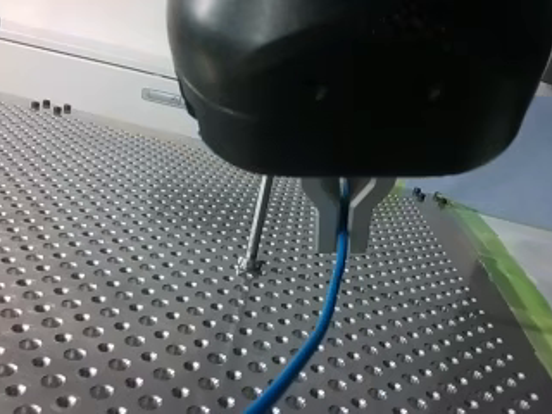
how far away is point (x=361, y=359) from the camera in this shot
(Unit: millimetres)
281 millimetres

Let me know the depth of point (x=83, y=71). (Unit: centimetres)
120.8 centimetres

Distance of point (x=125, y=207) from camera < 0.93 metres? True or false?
true

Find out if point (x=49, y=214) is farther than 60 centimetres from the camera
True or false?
false

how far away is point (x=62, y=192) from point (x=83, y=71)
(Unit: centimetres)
86.3 centimetres

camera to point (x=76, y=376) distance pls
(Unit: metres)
0.224 metres

